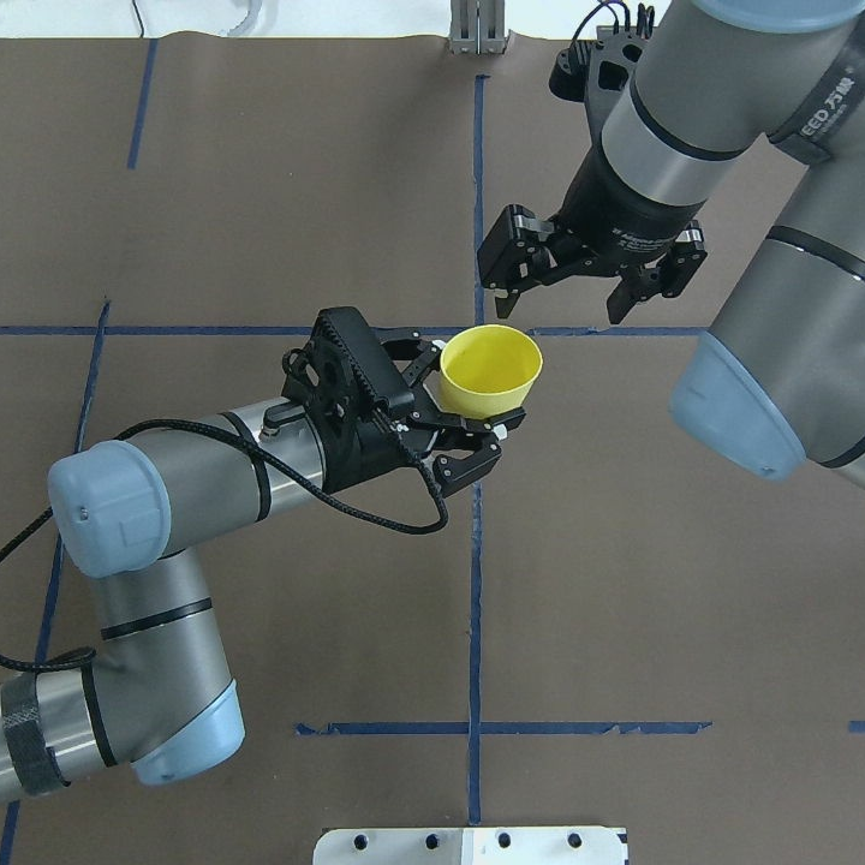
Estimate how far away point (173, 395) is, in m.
0.867
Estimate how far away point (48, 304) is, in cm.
90.3
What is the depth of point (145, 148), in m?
0.975
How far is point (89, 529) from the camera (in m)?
0.469
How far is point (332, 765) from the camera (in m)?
0.743
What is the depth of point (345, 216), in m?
0.943
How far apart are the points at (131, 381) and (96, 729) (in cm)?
42.7
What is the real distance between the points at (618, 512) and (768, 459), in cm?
43.0
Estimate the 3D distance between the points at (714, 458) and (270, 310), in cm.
49.1
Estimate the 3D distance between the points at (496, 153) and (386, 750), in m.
0.658
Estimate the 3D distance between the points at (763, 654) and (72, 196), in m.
0.887
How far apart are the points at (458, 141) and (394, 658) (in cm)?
58.9
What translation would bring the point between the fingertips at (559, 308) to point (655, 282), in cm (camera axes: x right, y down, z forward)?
6.7, -1.4, -3.0
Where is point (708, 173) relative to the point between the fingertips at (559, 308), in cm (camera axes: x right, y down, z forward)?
6.6, -4.4, -18.8
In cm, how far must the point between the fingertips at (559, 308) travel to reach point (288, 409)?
22.3
